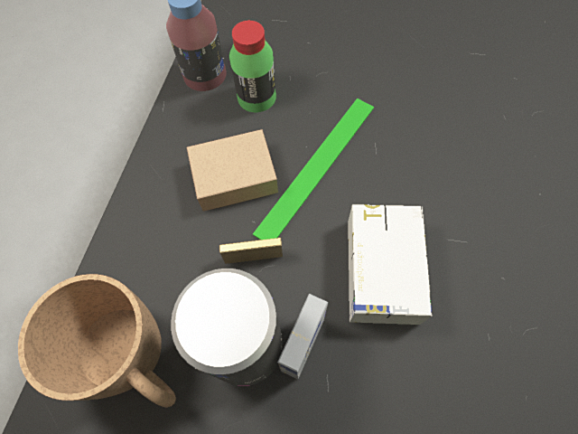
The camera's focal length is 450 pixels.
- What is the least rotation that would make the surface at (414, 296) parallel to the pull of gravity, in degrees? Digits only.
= 90
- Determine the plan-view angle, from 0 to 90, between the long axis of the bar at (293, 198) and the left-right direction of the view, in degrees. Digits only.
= 55
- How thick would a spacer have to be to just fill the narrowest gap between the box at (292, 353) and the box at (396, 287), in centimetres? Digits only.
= 2.3
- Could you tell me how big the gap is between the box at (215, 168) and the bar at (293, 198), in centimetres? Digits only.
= 0.6
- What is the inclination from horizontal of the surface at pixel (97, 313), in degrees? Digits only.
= 79
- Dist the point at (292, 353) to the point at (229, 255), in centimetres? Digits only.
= 11.7
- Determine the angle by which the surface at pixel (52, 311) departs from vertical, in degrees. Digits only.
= 3
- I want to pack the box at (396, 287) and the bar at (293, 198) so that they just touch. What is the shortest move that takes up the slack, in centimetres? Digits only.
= 4.7
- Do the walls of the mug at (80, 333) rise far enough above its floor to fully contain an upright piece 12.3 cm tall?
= No
